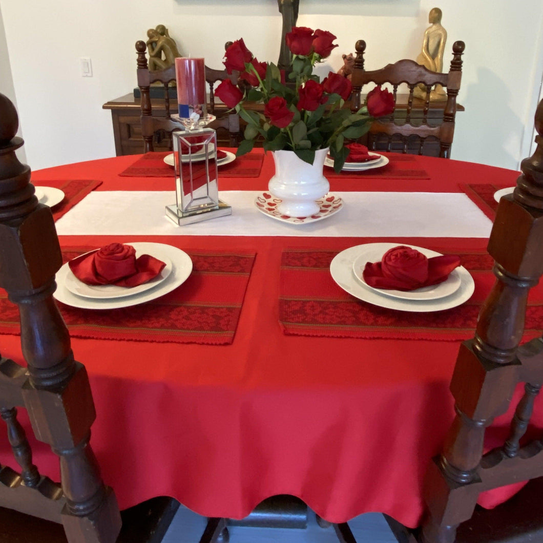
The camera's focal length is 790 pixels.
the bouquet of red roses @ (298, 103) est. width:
1.2 feet.
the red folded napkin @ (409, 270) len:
0.7 feet.
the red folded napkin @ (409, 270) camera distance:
5.2 feet.
